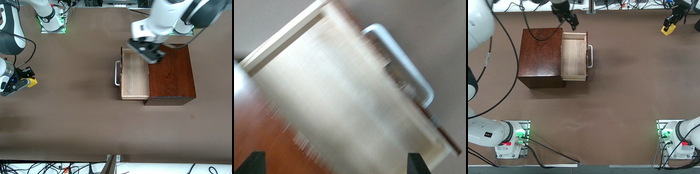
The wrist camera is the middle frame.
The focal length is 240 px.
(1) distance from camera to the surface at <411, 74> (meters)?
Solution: around 0.532 meters
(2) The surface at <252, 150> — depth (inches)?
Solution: around 12.8 inches
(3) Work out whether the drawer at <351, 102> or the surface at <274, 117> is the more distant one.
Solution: the drawer at <351, 102>
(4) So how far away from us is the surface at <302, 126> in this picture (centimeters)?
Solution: around 41.3 centimeters
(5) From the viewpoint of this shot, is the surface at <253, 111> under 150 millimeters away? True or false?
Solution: false
